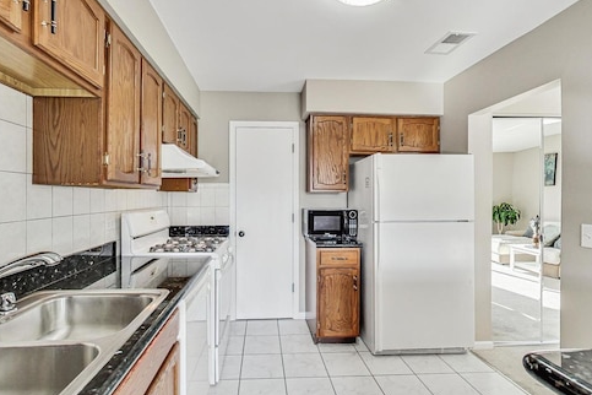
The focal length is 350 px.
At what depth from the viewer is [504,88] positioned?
2.74 m

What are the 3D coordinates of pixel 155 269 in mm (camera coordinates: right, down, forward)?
(-806, 412, 1934)

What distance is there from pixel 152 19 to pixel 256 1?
633 mm

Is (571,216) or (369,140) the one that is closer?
(571,216)

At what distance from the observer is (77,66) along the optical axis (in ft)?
4.20

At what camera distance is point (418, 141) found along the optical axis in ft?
11.8

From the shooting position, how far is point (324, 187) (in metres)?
3.48

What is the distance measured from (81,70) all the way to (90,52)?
0.44 ft

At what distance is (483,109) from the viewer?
2977 millimetres

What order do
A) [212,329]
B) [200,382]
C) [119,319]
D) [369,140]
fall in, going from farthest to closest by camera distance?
[369,140]
[212,329]
[200,382]
[119,319]

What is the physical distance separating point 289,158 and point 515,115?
6.68 feet

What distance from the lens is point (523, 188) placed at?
4.67 meters

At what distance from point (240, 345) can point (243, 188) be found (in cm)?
156

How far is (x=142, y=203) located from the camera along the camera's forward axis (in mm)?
2817

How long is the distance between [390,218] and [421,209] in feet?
0.87

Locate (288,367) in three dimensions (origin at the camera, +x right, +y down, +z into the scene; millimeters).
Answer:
(-60, 1309, 2614)

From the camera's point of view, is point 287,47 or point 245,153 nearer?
point 287,47

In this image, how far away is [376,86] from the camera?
3.49 m

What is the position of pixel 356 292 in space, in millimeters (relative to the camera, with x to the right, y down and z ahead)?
(531, 859, 3127)

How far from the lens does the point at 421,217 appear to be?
2.91 metres

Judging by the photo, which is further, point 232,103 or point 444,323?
point 232,103

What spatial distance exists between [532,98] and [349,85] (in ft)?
5.07

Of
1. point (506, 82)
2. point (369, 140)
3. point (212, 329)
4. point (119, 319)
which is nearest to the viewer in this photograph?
point (119, 319)
